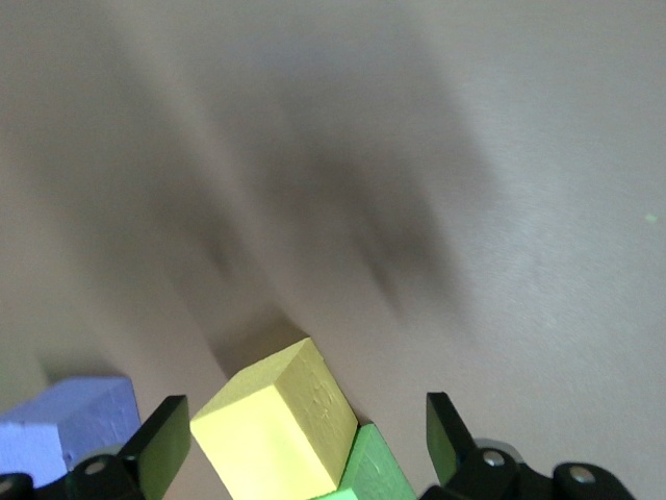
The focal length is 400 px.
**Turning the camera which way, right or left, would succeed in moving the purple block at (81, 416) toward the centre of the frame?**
left

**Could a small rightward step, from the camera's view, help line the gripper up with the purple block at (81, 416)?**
no

